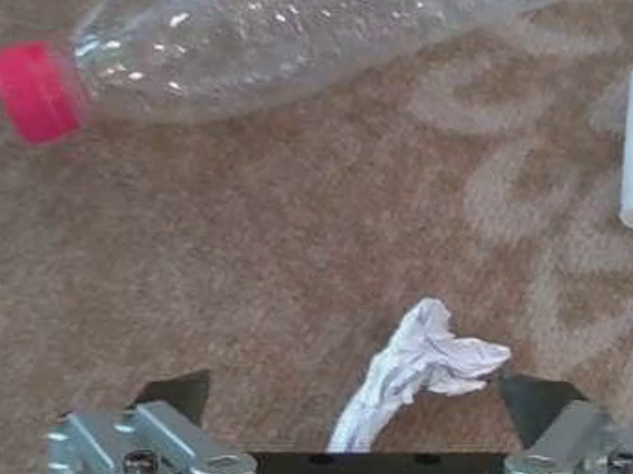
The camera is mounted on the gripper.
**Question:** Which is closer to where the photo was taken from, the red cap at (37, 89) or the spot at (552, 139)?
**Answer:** red cap at (37, 89)

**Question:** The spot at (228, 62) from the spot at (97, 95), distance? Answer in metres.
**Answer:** 0.04

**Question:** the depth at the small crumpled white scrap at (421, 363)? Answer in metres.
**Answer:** 0.24

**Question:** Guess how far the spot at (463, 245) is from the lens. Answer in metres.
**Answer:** 0.26

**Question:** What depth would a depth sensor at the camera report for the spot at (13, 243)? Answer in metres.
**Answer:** 0.25

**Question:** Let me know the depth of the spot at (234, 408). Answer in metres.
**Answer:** 0.24

